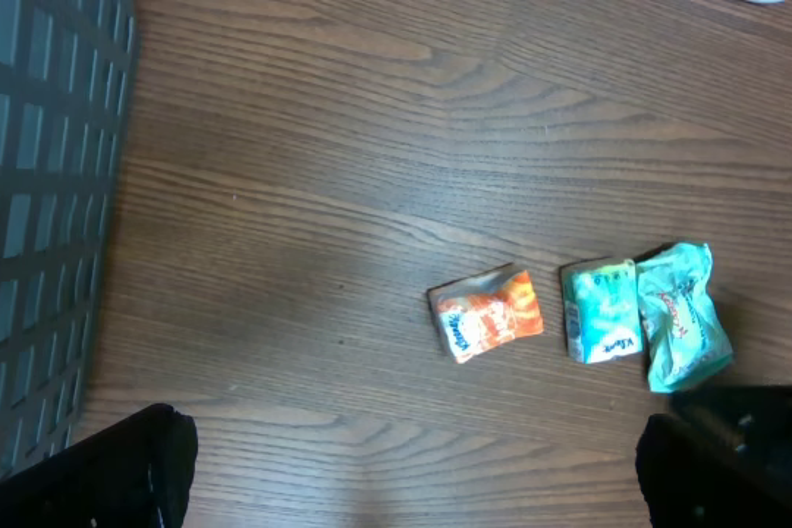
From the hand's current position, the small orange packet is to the right.
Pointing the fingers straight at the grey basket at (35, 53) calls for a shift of 14.7 centimetres to the left and 6.5 centimetres up.
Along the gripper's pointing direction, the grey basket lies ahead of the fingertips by 13.2 centimetres.
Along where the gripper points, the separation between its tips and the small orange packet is 22.3 centimetres.
